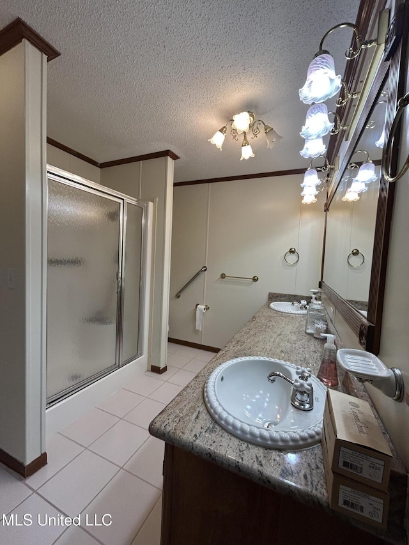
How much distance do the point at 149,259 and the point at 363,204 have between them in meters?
1.88

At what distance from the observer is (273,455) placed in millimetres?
508

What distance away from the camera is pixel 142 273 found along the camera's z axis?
7.41 ft

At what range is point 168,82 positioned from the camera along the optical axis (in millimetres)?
1275

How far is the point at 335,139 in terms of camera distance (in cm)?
162

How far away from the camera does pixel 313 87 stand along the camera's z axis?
0.82m

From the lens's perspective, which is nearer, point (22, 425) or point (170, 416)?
point (170, 416)

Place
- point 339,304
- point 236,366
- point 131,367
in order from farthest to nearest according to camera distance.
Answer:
point 131,367
point 339,304
point 236,366

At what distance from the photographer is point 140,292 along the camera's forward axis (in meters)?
2.29

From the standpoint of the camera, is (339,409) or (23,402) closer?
(339,409)

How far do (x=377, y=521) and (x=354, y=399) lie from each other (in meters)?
0.21

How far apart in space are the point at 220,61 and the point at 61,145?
1723mm

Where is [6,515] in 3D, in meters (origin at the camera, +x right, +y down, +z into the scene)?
(-0.92, 1.13, 1.00)

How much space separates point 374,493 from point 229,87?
1754 millimetres

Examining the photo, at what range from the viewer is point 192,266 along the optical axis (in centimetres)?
303

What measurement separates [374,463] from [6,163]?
5.78 feet

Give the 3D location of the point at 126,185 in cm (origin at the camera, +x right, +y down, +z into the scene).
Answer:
(-85, -95, 236)

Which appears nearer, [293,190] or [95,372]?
[95,372]

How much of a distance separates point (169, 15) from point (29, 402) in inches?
77.7

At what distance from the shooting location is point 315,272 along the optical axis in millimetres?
2395

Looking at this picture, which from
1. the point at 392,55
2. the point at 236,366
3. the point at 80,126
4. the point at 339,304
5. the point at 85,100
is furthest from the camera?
the point at 80,126

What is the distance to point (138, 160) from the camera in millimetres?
2283

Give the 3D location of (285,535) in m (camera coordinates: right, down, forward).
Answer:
(0.18, 0.58, 0.48)
